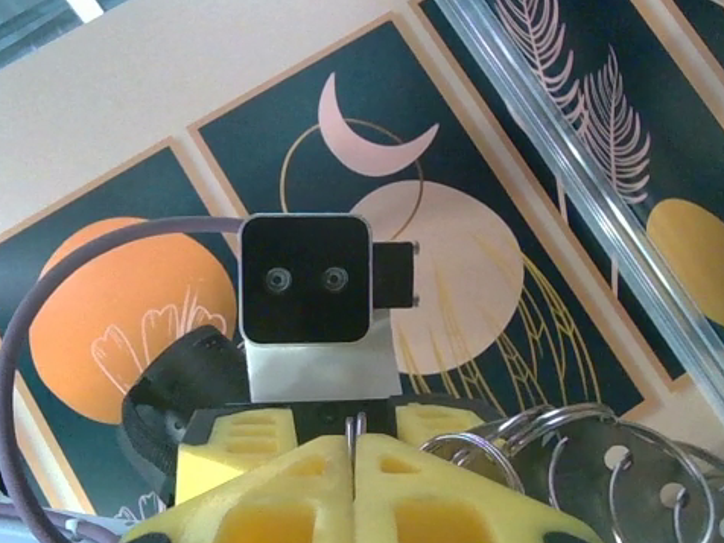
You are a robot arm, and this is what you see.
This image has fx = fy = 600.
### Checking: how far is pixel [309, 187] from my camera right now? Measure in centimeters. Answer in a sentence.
It's roughly 79.0cm from the lens.

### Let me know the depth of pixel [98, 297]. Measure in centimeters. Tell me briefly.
Estimated at 75.7cm.

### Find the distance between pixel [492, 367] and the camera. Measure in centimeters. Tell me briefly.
Depth: 78.2cm.

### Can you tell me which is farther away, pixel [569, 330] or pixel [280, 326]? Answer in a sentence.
My answer is pixel [569, 330].

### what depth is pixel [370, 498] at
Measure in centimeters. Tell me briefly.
Approximately 7.2cm.

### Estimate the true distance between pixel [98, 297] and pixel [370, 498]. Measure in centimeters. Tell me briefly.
Best guess: 76.5cm.

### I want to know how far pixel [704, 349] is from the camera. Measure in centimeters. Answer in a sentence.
The depth is 77.3cm.

